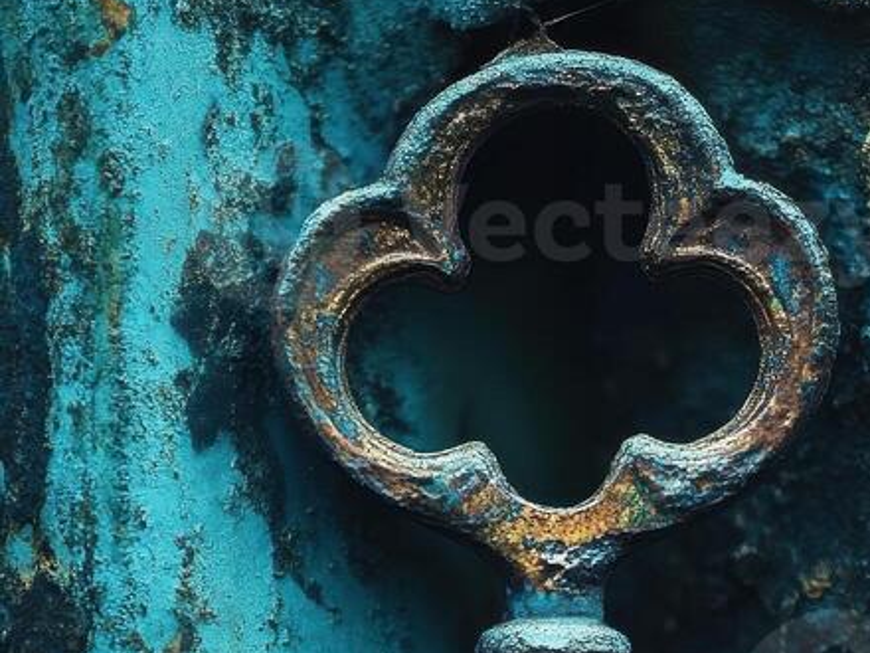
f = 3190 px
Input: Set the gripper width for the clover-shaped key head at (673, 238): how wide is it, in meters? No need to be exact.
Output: ~0.04 m
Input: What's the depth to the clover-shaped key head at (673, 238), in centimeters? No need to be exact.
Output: ~21 cm
